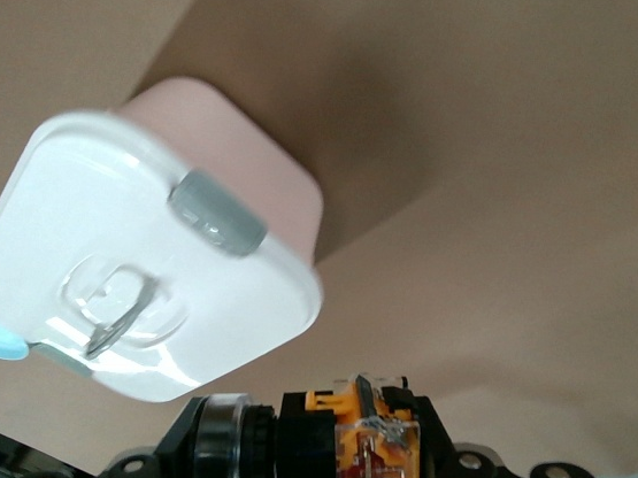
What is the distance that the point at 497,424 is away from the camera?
673 mm

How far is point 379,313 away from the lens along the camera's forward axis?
1.845ft

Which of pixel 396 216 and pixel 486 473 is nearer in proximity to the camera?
pixel 486 473

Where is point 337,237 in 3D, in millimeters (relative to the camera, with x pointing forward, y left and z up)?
(494, -21, 2)

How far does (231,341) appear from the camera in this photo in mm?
392

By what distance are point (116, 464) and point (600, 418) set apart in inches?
27.55

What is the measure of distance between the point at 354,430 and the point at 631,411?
648mm

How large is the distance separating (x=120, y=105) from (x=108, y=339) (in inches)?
8.91

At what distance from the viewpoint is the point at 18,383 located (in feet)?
3.211

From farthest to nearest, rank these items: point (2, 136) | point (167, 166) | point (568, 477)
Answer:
point (2, 136) → point (167, 166) → point (568, 477)

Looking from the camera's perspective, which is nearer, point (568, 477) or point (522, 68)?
point (568, 477)

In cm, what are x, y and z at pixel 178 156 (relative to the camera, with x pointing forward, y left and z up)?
(29.1, 9.0, 5.3)

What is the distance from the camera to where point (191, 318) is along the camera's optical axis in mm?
379

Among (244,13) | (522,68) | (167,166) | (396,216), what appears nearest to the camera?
(167,166)

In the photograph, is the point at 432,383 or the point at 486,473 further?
the point at 432,383

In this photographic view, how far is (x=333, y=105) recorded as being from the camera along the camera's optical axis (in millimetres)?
393

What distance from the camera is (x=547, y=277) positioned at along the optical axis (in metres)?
0.463

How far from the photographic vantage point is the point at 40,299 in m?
0.412

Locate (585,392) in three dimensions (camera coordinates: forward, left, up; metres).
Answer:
(0.573, -0.360, -0.207)

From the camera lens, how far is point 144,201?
30.0 centimetres

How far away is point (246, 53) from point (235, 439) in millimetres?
337

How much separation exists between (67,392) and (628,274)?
103.4cm

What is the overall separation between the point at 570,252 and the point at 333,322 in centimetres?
30.0
